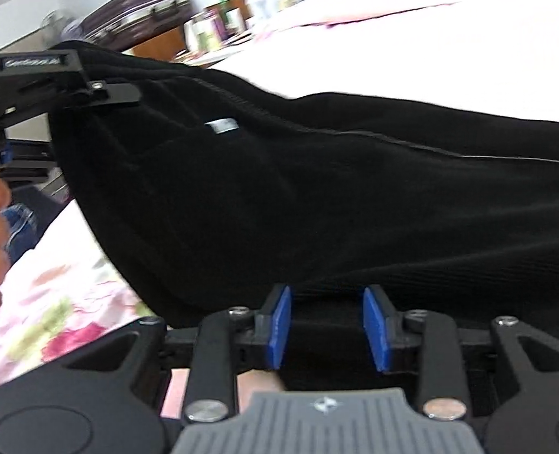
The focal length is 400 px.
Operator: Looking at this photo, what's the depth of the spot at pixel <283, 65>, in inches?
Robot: 27.0 inches
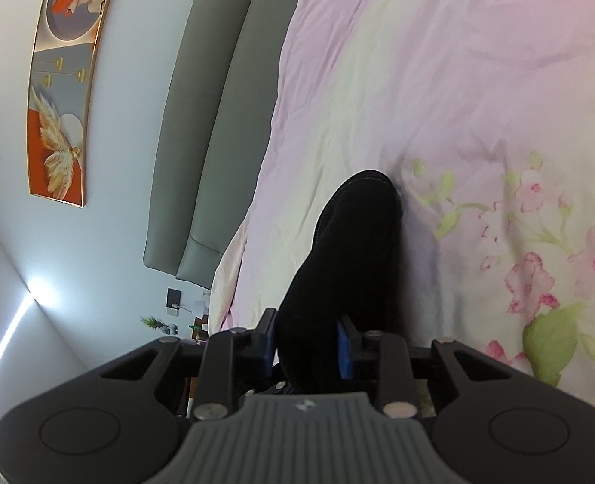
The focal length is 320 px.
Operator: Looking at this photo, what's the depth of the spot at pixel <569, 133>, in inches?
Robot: 4.5 inches
